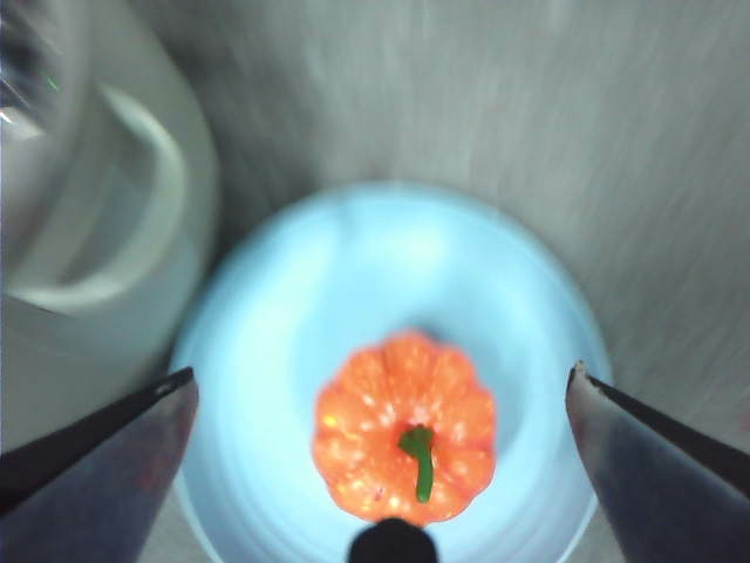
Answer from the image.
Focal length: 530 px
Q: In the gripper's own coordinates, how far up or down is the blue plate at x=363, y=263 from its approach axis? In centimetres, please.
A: 2.1 centimetres down
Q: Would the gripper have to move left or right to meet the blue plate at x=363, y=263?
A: Left
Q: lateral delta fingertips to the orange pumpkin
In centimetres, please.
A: 0.8 centimetres right
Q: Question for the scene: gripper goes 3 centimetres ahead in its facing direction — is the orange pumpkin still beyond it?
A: Yes
